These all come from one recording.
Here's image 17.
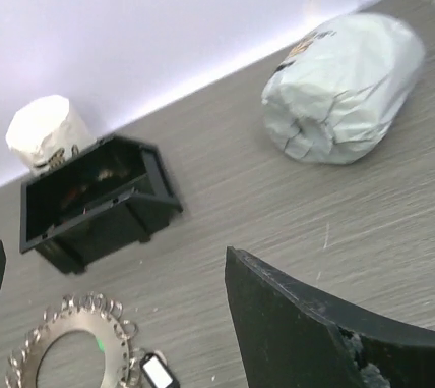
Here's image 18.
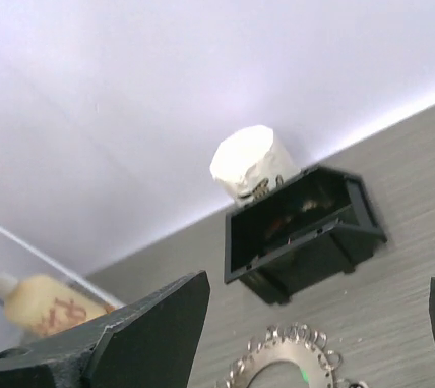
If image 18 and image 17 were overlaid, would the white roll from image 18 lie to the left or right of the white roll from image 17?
right
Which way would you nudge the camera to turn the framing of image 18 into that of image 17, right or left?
right
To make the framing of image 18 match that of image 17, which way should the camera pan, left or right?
right
